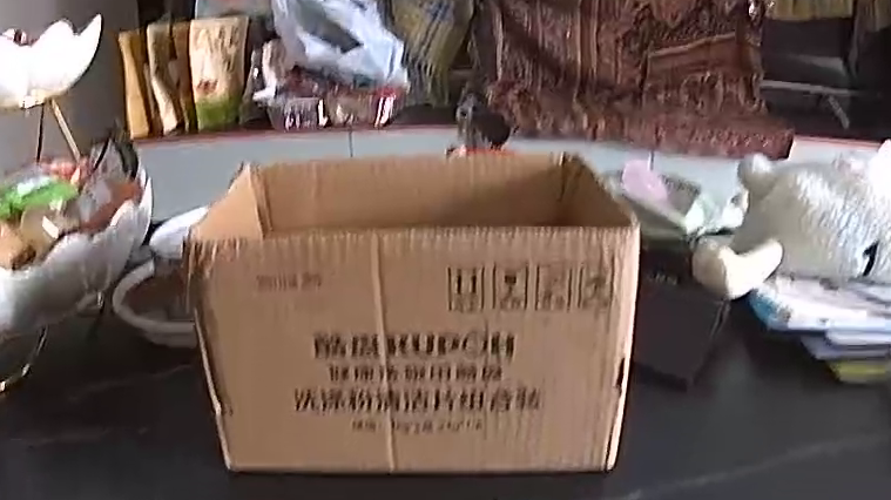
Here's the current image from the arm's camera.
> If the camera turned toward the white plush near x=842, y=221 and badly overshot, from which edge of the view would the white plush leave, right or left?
Left
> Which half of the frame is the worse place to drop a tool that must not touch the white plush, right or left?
Right
